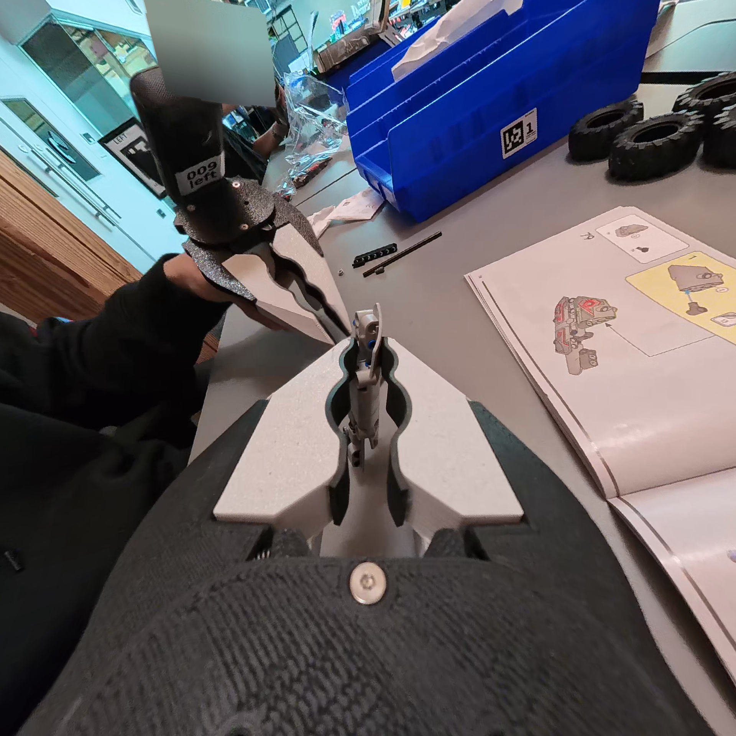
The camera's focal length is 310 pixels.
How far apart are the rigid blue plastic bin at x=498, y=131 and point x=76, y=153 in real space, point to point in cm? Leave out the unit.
488.8
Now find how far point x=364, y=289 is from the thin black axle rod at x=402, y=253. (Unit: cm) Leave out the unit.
5.9
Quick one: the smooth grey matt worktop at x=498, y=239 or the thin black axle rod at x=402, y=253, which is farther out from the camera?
thin black axle rod
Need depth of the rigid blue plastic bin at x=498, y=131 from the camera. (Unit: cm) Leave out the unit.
32.3
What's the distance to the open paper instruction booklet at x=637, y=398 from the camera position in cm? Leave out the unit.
14.8
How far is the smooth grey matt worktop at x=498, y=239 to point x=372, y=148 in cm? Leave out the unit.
30.0
